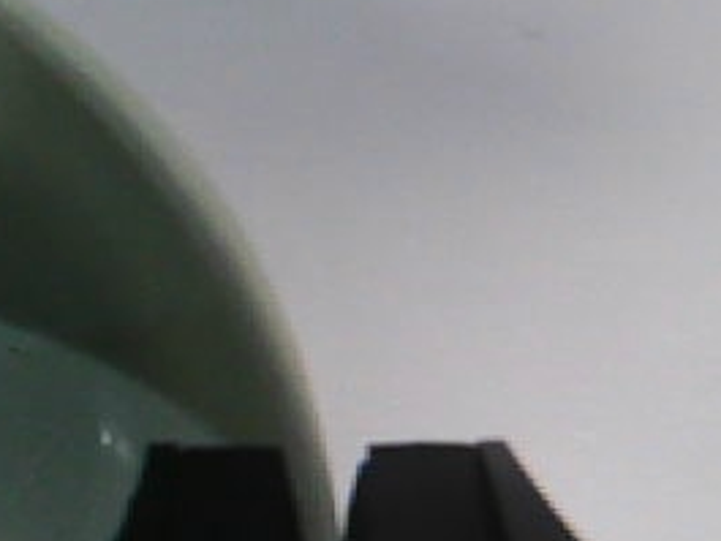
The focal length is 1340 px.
what depth is point [371, 305] at 0.237 m
Any idea how far point [501, 520] is from point [523, 20]? 0.147 m
For my depth test, please say which of point [379, 515] and point [648, 44] is the farther object. point [648, 44]
Need to know how much deeper point [523, 20] is than point [148, 515]. 0.130 m
what depth is point [501, 520] at 0.105 m
Give me the direct distance from point [379, 515] to point [148, 515]. 0.018 m
For the log: distance between point [648, 44] and point [371, 305]? 0.067 m
How far does the camera sit from point [112, 197]? 0.233 m
